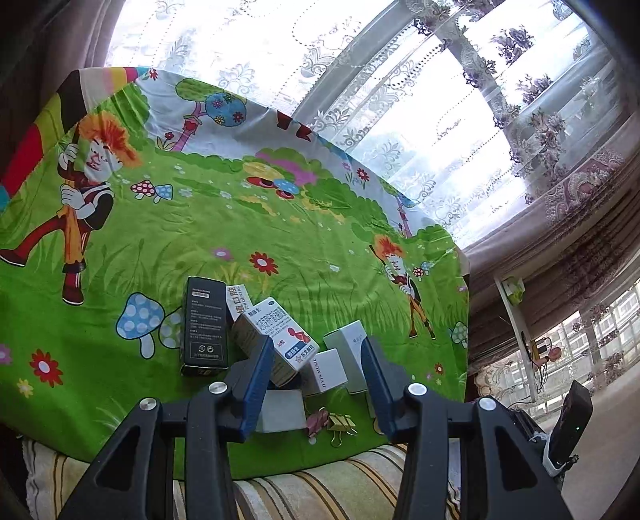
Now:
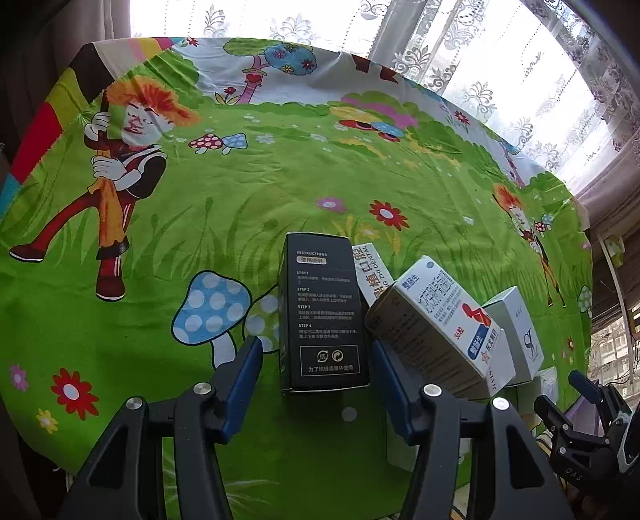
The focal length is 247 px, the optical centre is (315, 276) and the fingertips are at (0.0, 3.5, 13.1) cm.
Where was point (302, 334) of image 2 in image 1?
[191, 335]
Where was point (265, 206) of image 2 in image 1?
[178, 251]
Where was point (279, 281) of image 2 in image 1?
[182, 305]
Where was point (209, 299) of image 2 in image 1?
[139, 311]
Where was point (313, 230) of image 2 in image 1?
[205, 273]
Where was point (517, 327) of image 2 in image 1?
[353, 348]
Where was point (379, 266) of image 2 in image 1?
[246, 300]
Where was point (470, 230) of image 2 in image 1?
[334, 276]
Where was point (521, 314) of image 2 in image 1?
[359, 340]
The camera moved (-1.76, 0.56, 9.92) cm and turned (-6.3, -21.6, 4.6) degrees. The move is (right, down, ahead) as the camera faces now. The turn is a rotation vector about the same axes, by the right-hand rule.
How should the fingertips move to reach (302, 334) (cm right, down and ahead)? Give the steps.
Same point in image 1: (191, 335)
Lens distortion: too large to triangulate
Depth by eye ≈ 10.8 cm
Right of the camera = (x − centre x) × depth / focal length = (302 − 315) × 10.8 / 247 = -0.6 cm
Down from the camera = (y − centre y) × depth / focal length = (334 − 276) × 10.8 / 247 = 2.5 cm
Offset = (right, down, depth) − fingertips = (-0.6, 2.5, 10.8) − (0.0, 3.5, 13.1) = (-0.6, -1.0, -2.3) cm
Would the fingertips close on that exact spot? maybe
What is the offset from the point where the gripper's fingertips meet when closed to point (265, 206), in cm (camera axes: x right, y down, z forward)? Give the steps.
Same point in image 1: (178, 251)
Lens distortion: noticeable, but triangulation still works here
With the camera's turn undone = (178, 251) rotated by (6.3, 21.6, -4.6) degrees = (279, 234)
Parallax in y = 234 − 206 = 28 px
Pixels from centre = 234 − 276 = -42 px
Depth = (focal length × move down − pixels from centre × move ahead) / parallax = (247 × 0.56 − (-42) × 9.92) / 28 = (138.32 − (-416.64)) / 28 = 554.96 / 28 = 19.8 cm
Right of the camera ≈ -4.2 cm
Down from the camera ≈ -5.9 cm
Offset = (right, down, depth) − fingertips = (-4.2, -5.9, 19.8) − (0.0, 3.5, 13.1) = (-4.2, -9.4, 6.7) cm
Would the fingertips close on that exact spot? no
